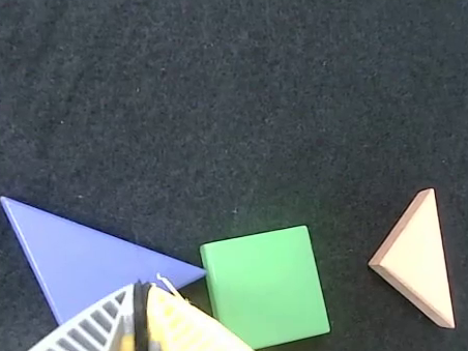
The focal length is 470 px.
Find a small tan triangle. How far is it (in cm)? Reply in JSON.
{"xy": [420, 260], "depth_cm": 15.9}
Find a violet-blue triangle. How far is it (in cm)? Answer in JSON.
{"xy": [80, 260], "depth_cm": 14.0}
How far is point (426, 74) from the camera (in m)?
0.178
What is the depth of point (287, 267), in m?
0.149
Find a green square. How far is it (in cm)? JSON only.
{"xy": [265, 286], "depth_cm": 14.7}
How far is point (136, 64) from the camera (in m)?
0.159
